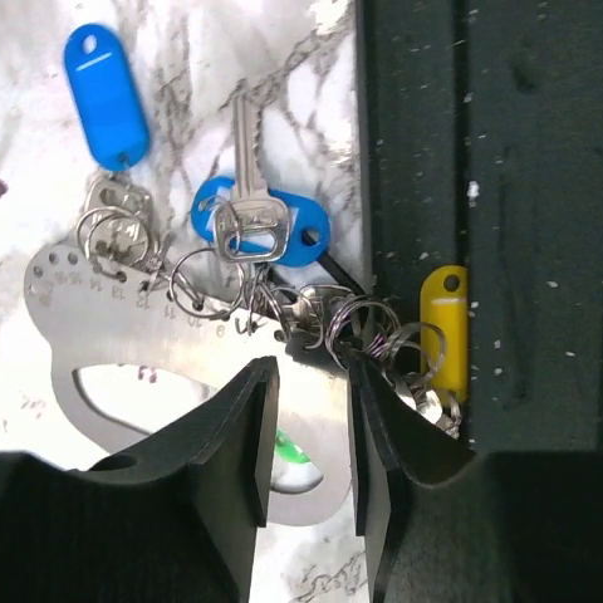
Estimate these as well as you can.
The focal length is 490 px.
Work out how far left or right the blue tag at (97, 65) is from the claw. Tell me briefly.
Roughly 7.1 centimeters left for the blue tag at (97, 65).

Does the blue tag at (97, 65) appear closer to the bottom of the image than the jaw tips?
No.

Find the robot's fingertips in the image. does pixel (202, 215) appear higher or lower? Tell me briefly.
In the image, pixel (202, 215) appears higher than the robot's fingertips.

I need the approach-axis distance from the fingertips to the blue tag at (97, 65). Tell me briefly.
About 8.3 centimeters along the axis.

